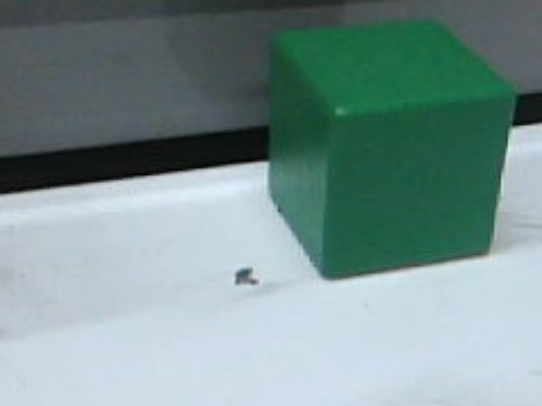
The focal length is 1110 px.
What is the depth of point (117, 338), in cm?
26.2
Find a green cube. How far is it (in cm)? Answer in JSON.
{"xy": [388, 115], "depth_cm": 26.5}
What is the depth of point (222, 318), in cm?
27.2
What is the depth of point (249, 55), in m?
0.321
